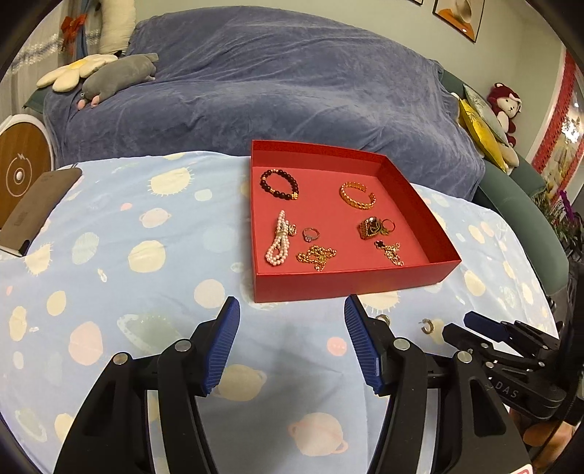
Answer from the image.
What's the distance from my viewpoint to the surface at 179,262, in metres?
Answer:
That's 0.213 metres.
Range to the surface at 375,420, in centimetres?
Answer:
Somewhere near 14.3 centimetres.
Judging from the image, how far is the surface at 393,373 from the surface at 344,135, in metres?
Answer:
Roughly 0.824 metres in a straight line.
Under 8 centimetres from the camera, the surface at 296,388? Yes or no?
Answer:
No.
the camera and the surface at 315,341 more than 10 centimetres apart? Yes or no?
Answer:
Yes.
